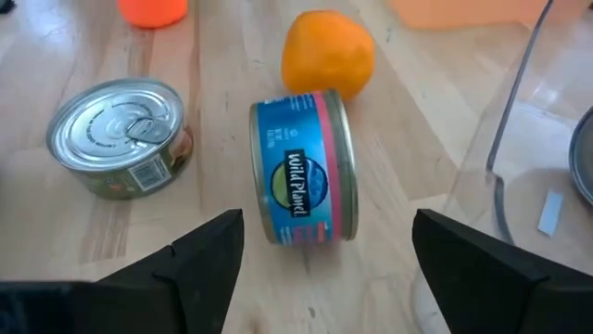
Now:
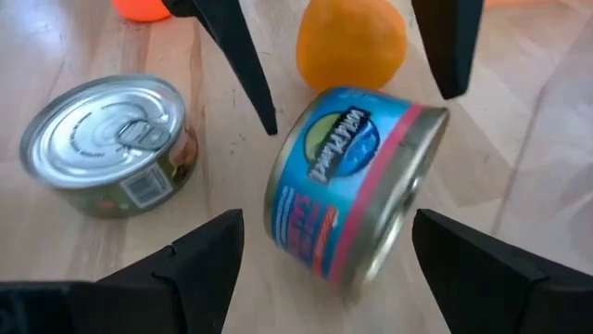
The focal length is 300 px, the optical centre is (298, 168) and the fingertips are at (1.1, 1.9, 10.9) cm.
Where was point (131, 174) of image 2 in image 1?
[137, 163]
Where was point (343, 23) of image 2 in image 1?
[318, 43]
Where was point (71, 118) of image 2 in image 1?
[87, 114]
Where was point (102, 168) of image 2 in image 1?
[113, 156]
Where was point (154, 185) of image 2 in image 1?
[156, 172]
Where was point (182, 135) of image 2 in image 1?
[181, 132]
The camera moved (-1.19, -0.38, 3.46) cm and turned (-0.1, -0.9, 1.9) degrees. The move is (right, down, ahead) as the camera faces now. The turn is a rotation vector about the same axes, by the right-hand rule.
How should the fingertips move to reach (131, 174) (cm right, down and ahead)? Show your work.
In image 1: (137, 163)
Lens distortion: small
Corrected for the turn = (137, 163) rotated by (0.1, 0.9, -1.9) degrees = (143, 168)
Disparity in x = 143 - 131 = 12 px
Pixels from centre = 143 - 298 = -155 px
Depth = (focal length * move right - pixels from centre * move ahead) / disparity = (300 * (-1.19) - (-155) * 3.46) / 12 = (-357 - (-536.3)) / 12 = 179.3 / 12 = 14.9 cm
Right of the camera = (x - centre x) * depth / focal length = (131 - 298) * 14.9 / 300 = -8.3 cm
Down from the camera = (y - centre y) * depth / focal length = (174 - 168) * 14.9 / 300 = 0.3 cm
From the fingertips = (right, down, depth) - fingertips = (-8.3, 0.3, 14.9) - (1.1, 1.9, 10.9) = (-9.4, -1.6, 4.0) cm
Between the fingers? no
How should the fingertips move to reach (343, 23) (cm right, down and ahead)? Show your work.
In image 1: (318, 43)
Lens distortion: small
Corrected for the turn = (318, 43) rotated by (0.1, 0.9, -1.9) degrees = (319, 42)
Disparity in x = 319 - 343 = -24 px
Pixels from centre = 319 - 298 = 21 px
Depth = (focal length * move right - pixels from centre * move ahead) / disparity = (300 * (-1.19) - 21 * 3.46) / (-24) = (-357 - 72.66) / (-24) = -429.66 / (-24) = 17.9 cm
Right of the camera = (x - centre x) * depth / focal length = (343 - 298) * 17.9 / 300 = 2.7 cm
Down from the camera = (y - centre y) * depth / focal length = (23 - 168) * 17.9 / 300 = -8.7 cm
From the fingertips = (right, down, depth) - fingertips = (2.7, -8.7, 17.9) - (1.1, 1.9, 10.9) = (1.6, -10.6, 7.0) cm
Between the fingers? no
